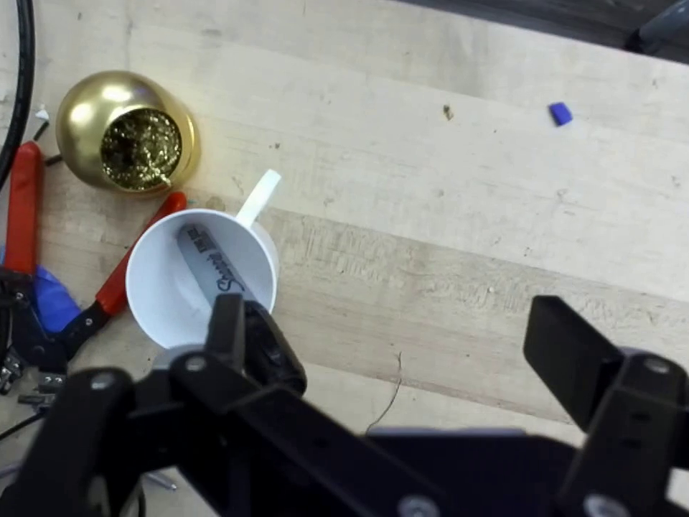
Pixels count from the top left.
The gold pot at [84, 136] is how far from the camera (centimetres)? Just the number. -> 26.4
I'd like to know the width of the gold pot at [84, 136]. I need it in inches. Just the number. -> 3.1
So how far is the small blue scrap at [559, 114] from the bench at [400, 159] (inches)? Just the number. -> 3.8
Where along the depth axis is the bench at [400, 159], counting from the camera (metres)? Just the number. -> 0.322
